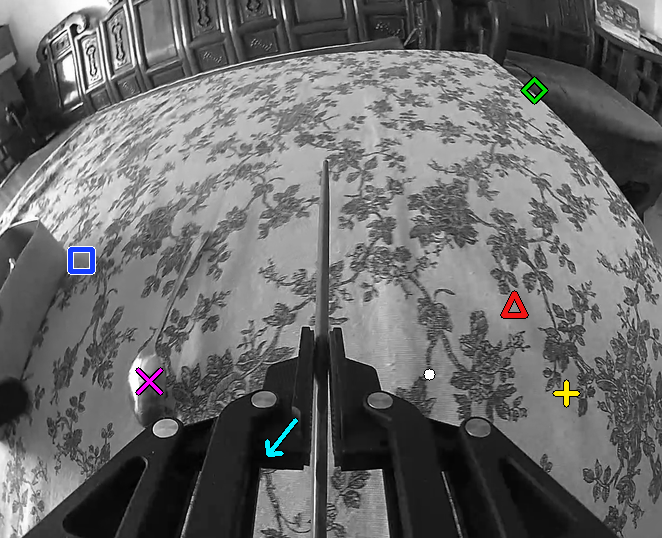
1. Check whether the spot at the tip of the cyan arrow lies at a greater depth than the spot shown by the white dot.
no
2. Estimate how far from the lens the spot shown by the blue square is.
approximately 229 millimeters
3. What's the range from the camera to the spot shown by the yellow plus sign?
approximately 117 millimeters
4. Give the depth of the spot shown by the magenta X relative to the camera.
approximately 145 millimeters
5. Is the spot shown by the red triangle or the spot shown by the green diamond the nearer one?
the spot shown by the red triangle
